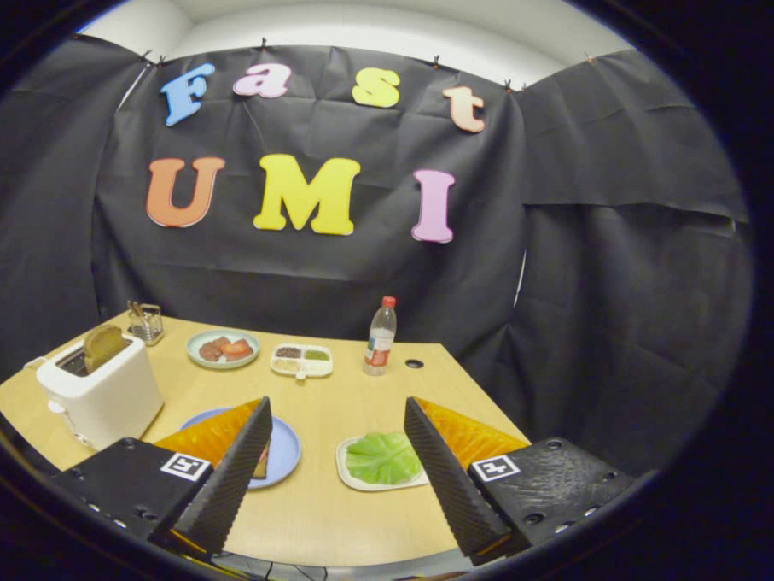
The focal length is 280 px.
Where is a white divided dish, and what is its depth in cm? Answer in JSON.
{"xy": [294, 366], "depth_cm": 63.4}
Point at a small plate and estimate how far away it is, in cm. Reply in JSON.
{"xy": [203, 338], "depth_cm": 69.2}
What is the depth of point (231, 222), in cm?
87.8
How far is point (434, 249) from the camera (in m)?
0.978
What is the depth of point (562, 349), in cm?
69.0
